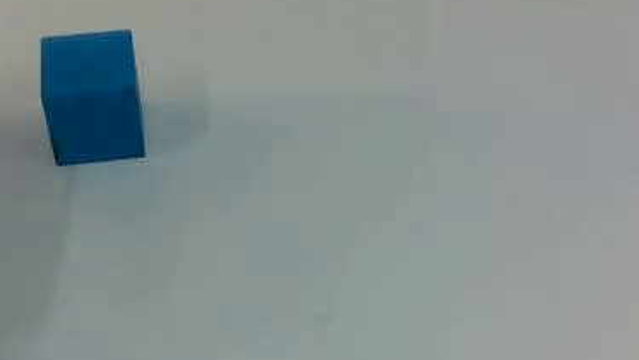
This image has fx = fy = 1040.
the blue cube, width
(in metres)
Answer: approx. 0.049 meters
